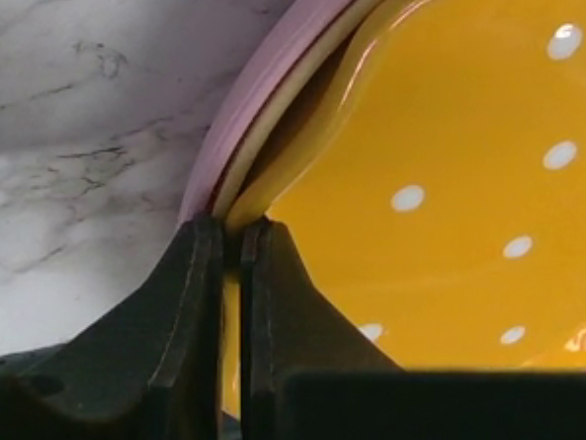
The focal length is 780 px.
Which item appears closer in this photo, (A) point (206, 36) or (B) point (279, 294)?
(B) point (279, 294)

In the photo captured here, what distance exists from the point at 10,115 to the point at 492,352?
153 mm

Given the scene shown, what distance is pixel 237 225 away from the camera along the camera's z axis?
0.14 m

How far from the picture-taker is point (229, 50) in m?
0.16

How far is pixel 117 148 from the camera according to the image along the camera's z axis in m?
0.17

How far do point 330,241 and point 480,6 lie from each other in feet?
0.20

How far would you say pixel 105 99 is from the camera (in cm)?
15.7

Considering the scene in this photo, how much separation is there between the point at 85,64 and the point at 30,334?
81mm

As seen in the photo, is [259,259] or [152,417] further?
[259,259]

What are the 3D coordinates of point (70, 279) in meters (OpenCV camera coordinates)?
(-0.054, 0.014, 0.190)

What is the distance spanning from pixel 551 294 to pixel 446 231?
2.14 inches

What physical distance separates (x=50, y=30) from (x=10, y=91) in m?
0.01

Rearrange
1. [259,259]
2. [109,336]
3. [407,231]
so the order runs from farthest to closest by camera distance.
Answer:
[407,231] > [259,259] > [109,336]

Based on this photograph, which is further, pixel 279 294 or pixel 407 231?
pixel 407 231

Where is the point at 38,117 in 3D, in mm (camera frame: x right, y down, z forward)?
(-51, -21, 153)

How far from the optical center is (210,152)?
143 mm

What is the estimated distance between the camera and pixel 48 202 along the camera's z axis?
17.0cm

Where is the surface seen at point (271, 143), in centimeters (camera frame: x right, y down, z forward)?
(-0.4, -1.4, 14.1)

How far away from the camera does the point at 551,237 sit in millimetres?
203

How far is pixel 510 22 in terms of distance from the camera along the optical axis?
0.486 ft

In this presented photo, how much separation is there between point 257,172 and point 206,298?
0.04 m

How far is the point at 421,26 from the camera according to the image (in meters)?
0.14

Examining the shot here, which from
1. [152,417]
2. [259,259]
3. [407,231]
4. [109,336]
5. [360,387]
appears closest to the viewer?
[360,387]
